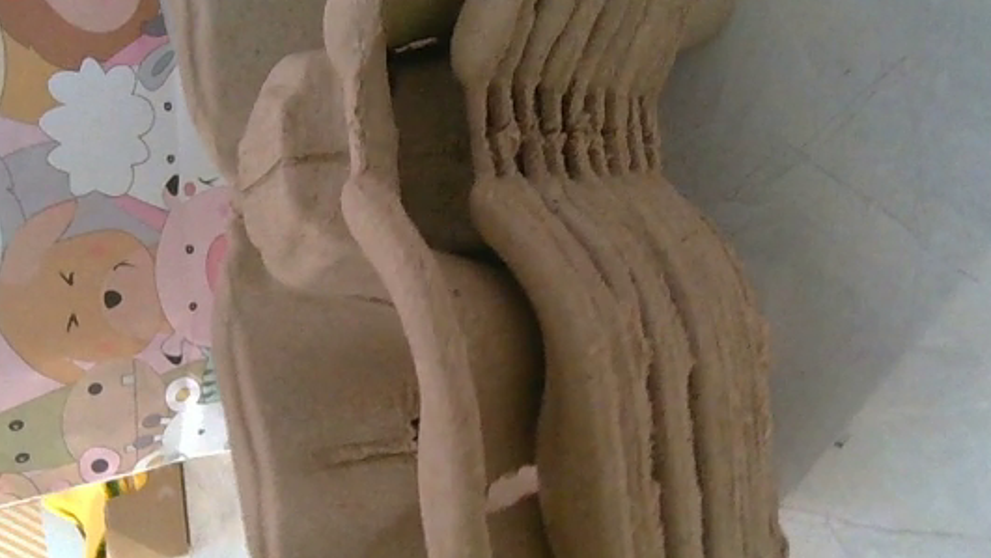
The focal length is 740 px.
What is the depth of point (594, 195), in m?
0.115
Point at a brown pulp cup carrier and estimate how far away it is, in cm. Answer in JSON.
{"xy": [493, 368], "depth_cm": 10.0}
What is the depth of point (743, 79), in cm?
15.5
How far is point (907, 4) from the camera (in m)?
0.129
